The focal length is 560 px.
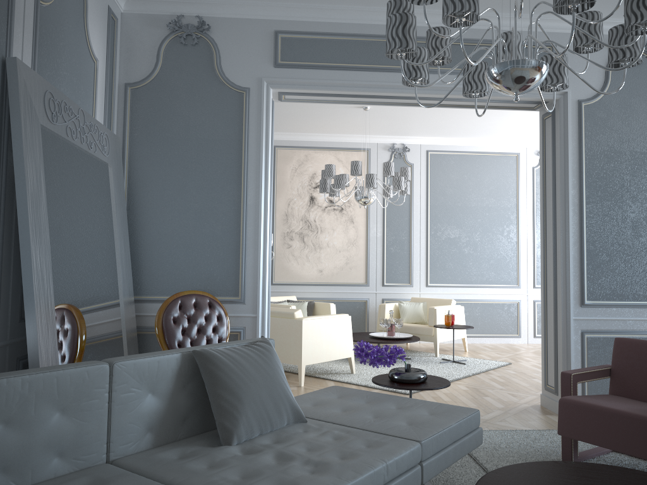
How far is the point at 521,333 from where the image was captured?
7.51 metres

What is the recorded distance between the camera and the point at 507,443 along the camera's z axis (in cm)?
315

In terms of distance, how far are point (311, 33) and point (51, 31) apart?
5.67 feet

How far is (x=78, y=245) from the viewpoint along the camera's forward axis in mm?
2713

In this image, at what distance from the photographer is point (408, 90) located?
386cm

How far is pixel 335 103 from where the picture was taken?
13.3 feet

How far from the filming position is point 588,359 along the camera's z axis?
3819mm

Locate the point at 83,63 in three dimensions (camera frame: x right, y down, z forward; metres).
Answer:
(-1.31, -0.92, 3.06)

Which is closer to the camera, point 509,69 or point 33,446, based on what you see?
point 33,446

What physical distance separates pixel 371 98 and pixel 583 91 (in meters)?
1.49

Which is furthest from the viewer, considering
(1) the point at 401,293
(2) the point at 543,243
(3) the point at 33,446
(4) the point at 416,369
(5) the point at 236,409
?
(1) the point at 401,293

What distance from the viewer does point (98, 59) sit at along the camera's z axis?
3.29 metres

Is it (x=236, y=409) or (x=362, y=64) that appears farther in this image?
(x=362, y=64)

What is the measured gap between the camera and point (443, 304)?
22.3 ft

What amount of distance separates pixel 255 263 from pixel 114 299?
36.2 inches

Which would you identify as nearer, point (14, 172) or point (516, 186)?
point (14, 172)

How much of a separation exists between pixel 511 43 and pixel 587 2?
0.64m

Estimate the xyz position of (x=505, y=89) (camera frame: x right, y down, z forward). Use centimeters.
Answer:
(69, -54, 211)

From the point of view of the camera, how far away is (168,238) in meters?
3.67

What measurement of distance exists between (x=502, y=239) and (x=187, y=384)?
20.5 feet

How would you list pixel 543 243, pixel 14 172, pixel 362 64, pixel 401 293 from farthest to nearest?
pixel 401 293 → pixel 543 243 → pixel 362 64 → pixel 14 172

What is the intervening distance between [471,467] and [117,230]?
7.74 feet

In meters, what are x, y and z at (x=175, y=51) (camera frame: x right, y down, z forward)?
(-0.99, -1.21, 3.74)
